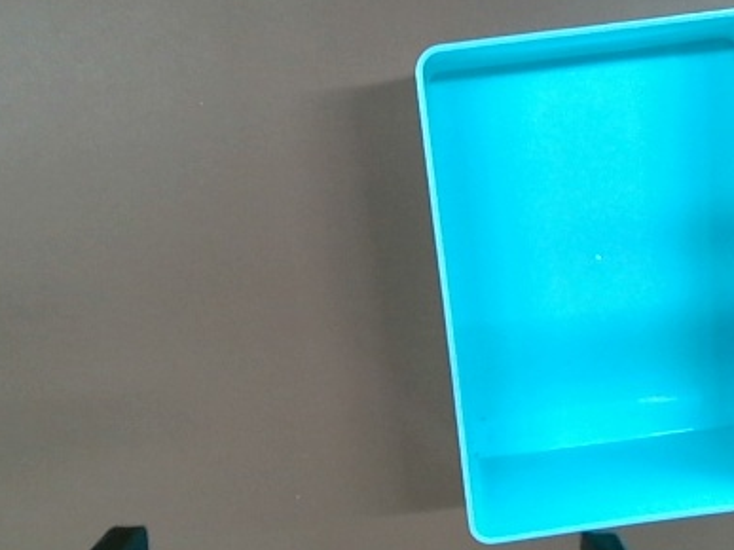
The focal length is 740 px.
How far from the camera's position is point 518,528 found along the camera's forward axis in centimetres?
48.1

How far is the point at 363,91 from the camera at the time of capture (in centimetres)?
51.6

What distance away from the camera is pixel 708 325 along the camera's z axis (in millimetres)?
542

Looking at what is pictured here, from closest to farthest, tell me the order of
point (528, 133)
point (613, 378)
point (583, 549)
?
point (583, 549) → point (528, 133) → point (613, 378)

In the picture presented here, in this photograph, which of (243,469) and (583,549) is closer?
(583,549)

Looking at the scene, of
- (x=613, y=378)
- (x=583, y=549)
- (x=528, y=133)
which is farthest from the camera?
(x=613, y=378)

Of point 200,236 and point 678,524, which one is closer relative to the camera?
point 200,236

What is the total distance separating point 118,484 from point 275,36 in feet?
1.184

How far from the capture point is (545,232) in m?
0.532

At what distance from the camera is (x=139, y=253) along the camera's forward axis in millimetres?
546

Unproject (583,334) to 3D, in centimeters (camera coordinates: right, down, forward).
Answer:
(16.4, 4.5, 54.7)

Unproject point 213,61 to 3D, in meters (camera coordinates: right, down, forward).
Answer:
(-0.105, -0.147, 0.516)

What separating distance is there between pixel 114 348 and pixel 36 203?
11.8cm

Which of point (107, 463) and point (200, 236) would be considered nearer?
point (200, 236)

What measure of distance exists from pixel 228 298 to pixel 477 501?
231mm

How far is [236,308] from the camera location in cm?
55.2

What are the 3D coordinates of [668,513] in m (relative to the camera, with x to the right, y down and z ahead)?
(0.200, 0.158, 0.471)

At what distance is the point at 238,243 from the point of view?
1.779ft

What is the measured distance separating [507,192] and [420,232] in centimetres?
7.0

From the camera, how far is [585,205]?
52.7 cm

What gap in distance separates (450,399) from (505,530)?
0.112 m

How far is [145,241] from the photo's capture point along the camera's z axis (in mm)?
544

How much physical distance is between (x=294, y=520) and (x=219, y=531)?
0.061m
